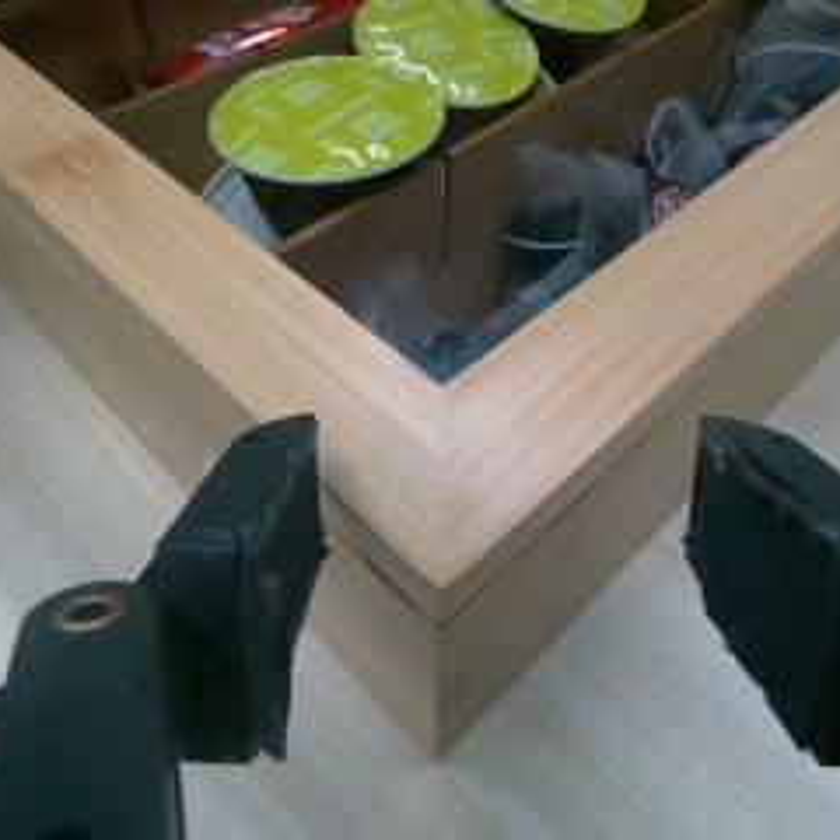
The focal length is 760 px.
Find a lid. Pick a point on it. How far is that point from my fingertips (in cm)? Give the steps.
Where the fingertips would meet: pixel (500, 463), depth ~ 11.2 cm
Lid: pixel (330, 117), depth ~ 17.0 cm
Forward = object depth - fingertip depth = 17.0 - 11.2 = 5.8 cm
Right of the fingertips ~ -3.3 cm
Down from the fingertips ~ -7.4 cm
Total distance = sqrt(forward**2 + right**2 + down**2) = sqrt(5.8**2 + (-3.3)**2 + (-7.4)**2) = 10.0 cm
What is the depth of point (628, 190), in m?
0.164
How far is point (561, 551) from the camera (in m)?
0.121
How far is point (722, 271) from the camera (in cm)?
13.3
